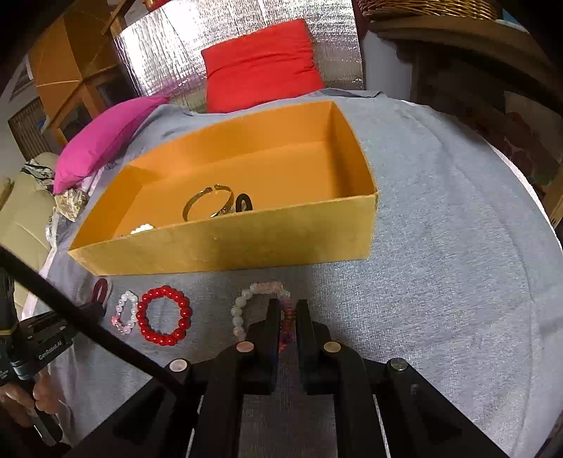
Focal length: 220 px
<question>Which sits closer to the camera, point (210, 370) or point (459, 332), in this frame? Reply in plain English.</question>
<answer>When point (210, 370) and point (459, 332) are compared by distance to the camera, the closer is point (210, 370).</answer>
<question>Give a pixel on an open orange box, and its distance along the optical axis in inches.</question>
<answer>(247, 243), 5.6 inches</answer>
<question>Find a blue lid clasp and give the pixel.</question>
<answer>The camera can't see the blue lid clasp from here.</answer>
